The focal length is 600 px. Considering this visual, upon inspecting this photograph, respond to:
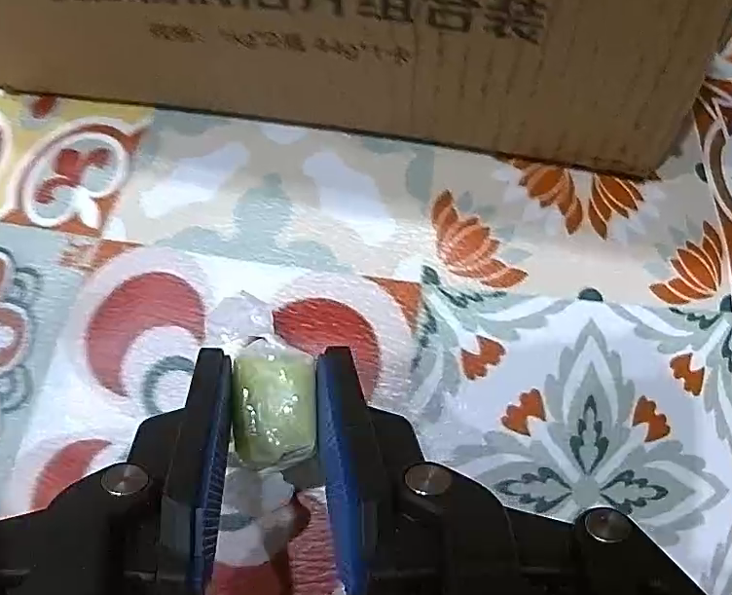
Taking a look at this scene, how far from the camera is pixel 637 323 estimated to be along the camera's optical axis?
14.9cm

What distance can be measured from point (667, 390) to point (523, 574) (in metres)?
0.090

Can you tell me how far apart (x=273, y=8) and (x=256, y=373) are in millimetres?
86

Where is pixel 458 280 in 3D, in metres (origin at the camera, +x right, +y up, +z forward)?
(0.024, 0.004, 0.154)

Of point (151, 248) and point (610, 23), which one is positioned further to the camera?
point (151, 248)

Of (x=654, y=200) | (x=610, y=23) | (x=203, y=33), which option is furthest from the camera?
(x=654, y=200)

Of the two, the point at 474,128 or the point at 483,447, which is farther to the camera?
the point at 474,128

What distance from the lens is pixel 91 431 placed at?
13.5 centimetres

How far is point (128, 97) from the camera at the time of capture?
17.6cm

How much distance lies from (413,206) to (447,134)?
0.93 inches

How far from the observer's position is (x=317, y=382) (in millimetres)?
121

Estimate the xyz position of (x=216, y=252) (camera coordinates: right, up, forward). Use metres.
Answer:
(-0.040, 0.012, 0.158)

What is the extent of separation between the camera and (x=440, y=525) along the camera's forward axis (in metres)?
0.077

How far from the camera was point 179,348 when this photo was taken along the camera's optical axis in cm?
14.6

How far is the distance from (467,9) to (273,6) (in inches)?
1.85

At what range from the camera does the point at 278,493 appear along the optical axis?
0.131 metres

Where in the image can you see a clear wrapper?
(272, 405)

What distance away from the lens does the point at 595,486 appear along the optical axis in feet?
0.429
